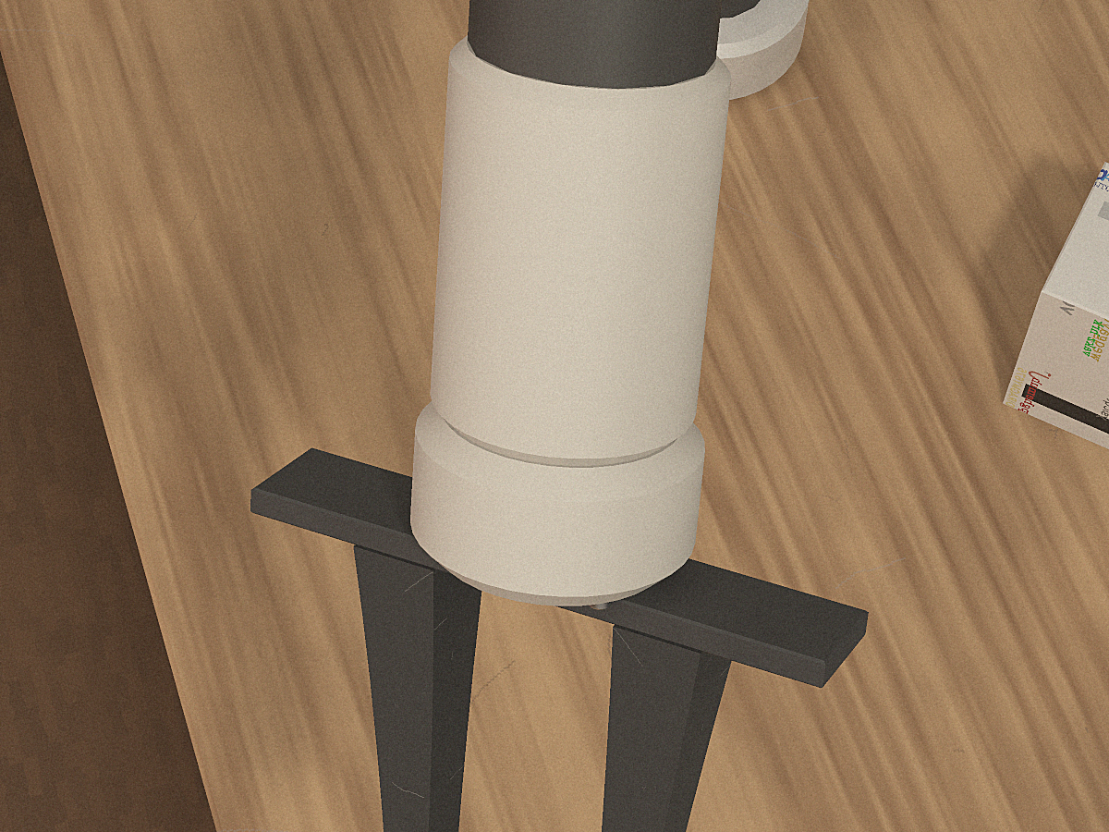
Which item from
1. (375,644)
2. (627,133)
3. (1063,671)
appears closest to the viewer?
(627,133)

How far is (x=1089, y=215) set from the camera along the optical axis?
88.6 centimetres

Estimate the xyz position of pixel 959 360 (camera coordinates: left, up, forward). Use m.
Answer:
(-0.152, 0.021, 0.947)

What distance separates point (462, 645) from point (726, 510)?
0.39m

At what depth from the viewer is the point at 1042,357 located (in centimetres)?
90.1

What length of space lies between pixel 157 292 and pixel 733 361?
219 mm

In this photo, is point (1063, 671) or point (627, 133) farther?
point (1063, 671)

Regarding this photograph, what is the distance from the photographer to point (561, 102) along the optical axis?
1.454 ft

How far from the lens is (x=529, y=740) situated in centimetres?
86.7

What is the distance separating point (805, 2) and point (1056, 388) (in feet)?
0.62

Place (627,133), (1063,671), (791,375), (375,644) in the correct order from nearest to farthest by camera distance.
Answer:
1. (627,133)
2. (375,644)
3. (1063,671)
4. (791,375)

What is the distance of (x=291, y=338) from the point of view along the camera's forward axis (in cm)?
94.6

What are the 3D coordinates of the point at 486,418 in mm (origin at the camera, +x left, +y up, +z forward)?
(13, 0, 473)

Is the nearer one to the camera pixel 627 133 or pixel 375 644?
pixel 627 133

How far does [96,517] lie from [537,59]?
144.1 cm

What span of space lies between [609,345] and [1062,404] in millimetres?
489

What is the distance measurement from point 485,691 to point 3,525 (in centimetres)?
103.2

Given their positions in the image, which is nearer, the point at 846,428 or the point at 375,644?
the point at 375,644

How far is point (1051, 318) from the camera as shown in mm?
880

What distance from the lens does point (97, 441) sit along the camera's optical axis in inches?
73.72

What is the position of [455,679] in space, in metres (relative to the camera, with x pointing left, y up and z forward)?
(0.021, -0.056, 0.533)

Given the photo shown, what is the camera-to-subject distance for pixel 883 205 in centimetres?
98.1

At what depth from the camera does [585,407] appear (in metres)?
0.47
